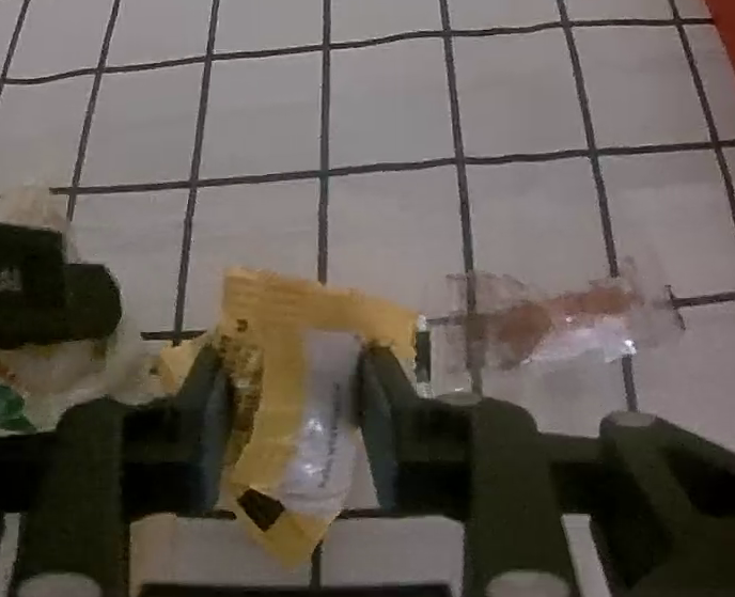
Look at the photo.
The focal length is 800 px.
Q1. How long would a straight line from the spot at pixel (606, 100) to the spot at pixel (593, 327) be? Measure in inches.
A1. ~3.0 in

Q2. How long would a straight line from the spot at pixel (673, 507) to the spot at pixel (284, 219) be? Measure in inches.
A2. ~6.3 in

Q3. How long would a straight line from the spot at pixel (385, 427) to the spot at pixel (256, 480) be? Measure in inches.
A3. ~1.4 in

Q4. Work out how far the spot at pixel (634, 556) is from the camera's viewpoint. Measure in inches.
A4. ~3.1 in

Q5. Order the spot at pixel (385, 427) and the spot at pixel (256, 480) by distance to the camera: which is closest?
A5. The spot at pixel (385, 427)

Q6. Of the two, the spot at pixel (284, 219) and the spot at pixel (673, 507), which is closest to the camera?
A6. The spot at pixel (673, 507)

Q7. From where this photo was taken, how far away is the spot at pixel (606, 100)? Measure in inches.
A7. ~8.8 in

